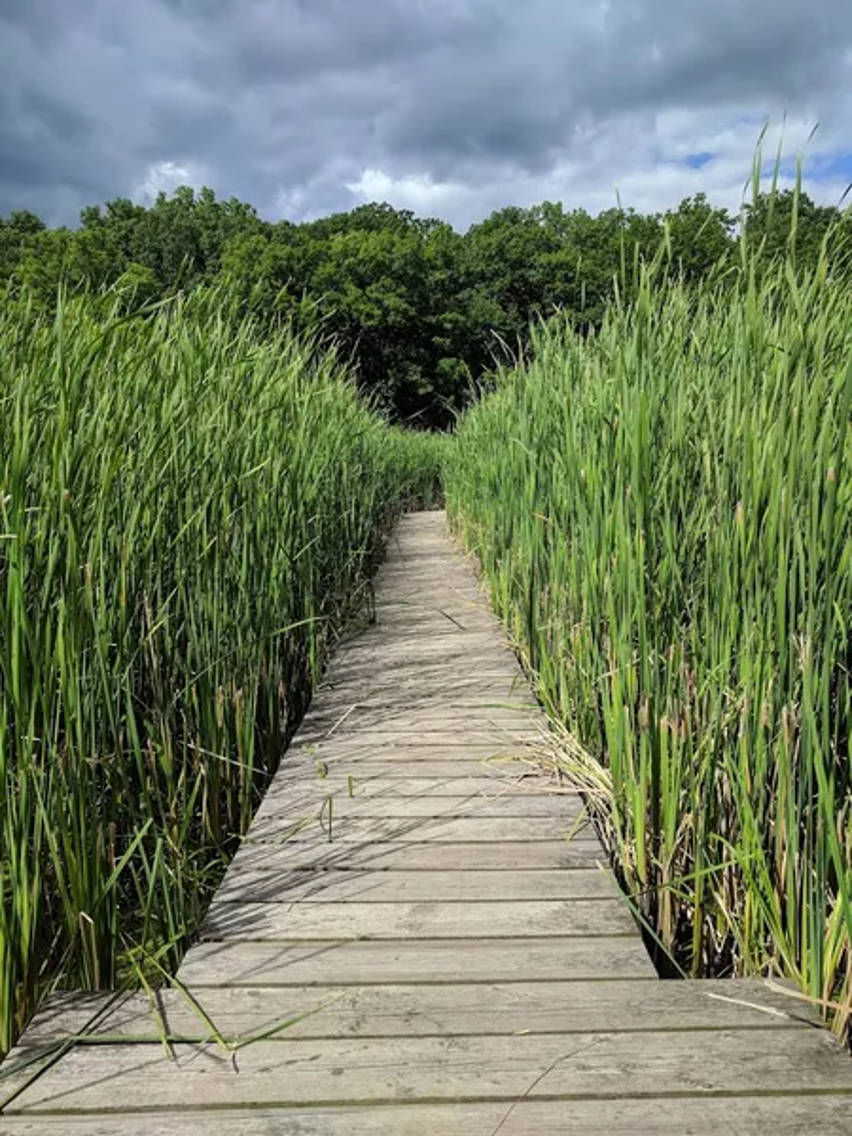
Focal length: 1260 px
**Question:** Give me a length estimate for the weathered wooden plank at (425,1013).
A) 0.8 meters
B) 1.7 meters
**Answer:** B) 1.7 meters

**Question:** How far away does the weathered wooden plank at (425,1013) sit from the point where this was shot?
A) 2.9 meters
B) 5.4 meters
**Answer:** A) 2.9 meters

